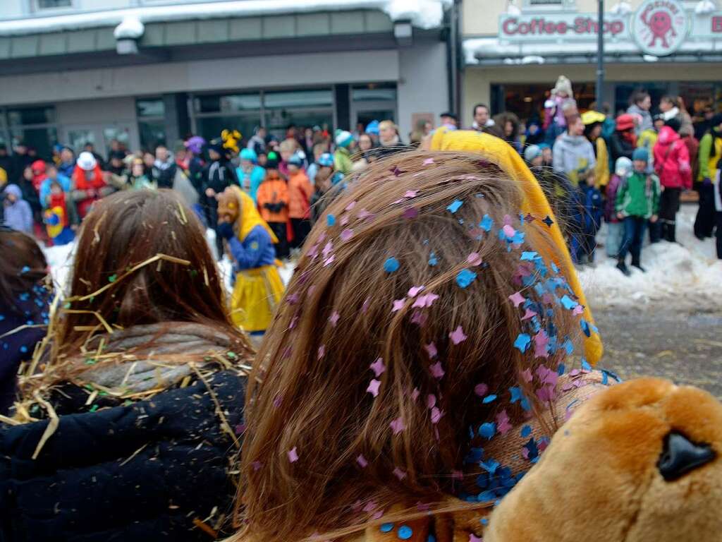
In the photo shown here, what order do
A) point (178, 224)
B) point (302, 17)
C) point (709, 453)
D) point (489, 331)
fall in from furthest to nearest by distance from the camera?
point (302, 17) → point (178, 224) → point (489, 331) → point (709, 453)

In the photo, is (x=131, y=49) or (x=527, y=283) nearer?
(x=527, y=283)

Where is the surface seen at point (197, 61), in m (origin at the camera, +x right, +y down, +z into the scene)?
(-3.57, -4.55, 14.69)

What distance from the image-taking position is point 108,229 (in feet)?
6.75

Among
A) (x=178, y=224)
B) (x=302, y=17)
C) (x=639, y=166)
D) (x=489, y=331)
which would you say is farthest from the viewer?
(x=302, y=17)

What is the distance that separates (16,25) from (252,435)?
53.7 feet

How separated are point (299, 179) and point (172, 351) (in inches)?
339

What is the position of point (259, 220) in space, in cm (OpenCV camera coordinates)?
(-84, -42, 561)

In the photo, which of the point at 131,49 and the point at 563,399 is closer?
the point at 563,399

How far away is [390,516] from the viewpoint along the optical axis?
41.8 inches

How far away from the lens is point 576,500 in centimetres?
71

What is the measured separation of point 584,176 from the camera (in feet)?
29.4

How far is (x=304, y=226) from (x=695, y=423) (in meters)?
9.45

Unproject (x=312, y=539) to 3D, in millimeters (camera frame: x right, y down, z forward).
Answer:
(-80, 444, 1118)

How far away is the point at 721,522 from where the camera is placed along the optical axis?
66cm

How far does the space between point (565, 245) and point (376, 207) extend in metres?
0.66

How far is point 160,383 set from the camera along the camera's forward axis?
1808mm

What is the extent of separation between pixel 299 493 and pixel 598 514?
584 millimetres

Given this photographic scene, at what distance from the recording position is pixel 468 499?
104 cm

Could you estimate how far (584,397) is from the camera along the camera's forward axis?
3.61ft

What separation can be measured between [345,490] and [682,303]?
25.4 feet

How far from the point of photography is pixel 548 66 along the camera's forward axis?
547 inches

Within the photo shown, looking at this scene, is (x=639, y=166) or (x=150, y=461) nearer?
(x=150, y=461)
